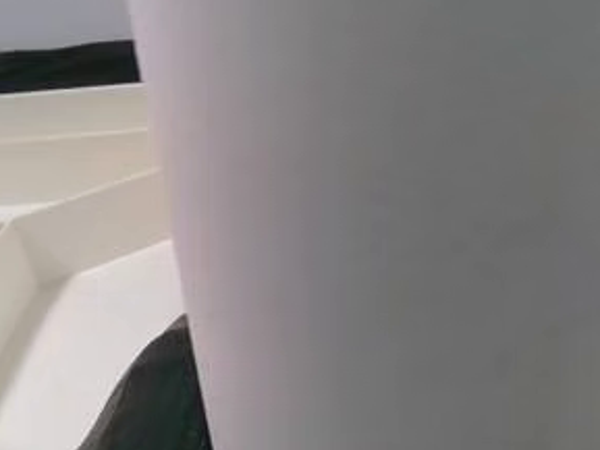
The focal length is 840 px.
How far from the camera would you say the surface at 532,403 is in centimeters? 5.1 cm
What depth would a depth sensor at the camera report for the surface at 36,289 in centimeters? 33.3 cm
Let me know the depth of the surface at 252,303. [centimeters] 5.4 cm
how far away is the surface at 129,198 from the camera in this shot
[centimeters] 34.0 cm
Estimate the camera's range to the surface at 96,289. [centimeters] 33.2 cm
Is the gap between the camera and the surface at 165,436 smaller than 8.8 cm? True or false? true
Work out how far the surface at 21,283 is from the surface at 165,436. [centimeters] 27.9 cm
